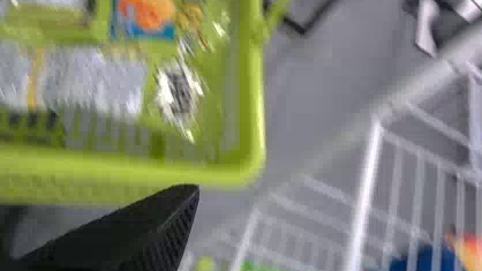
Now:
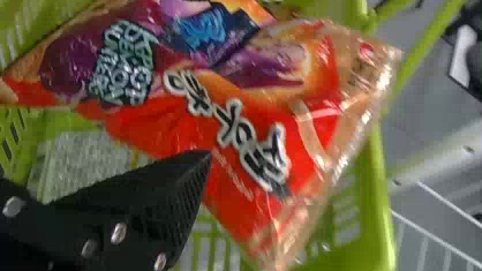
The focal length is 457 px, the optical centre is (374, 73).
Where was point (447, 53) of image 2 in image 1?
[413, 25]
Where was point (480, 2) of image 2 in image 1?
out of view
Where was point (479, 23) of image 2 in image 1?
out of view
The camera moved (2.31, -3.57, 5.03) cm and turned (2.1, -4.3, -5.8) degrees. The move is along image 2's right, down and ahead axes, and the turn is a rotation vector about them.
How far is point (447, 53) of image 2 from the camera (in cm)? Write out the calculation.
Match in image 1: (413, 25)
Lens distortion: small
Without the rotation = (413, 25) rotated by (-2.1, 4.3, 5.8) degrees = (451, 47)
Parallax in y = 47 - 53 = -6 px, too small to triangulate
Estimated depth ≈ 211.1 cm
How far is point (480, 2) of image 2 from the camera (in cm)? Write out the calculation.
Match in image 1: out of view, so can't triangulate
Estimated depth ≈ 213.3 cm
